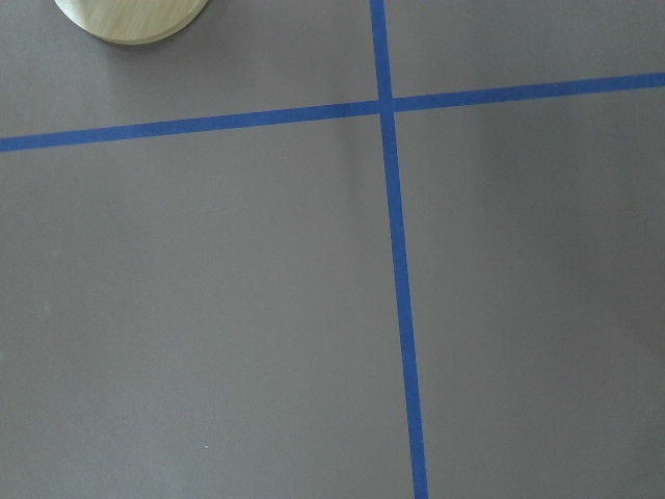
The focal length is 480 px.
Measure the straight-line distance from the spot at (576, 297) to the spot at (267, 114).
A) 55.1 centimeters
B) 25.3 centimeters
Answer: B) 25.3 centimeters
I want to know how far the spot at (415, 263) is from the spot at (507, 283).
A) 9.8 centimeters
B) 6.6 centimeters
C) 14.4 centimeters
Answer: B) 6.6 centimeters
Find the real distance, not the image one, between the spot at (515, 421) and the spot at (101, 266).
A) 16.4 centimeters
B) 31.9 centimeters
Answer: B) 31.9 centimeters
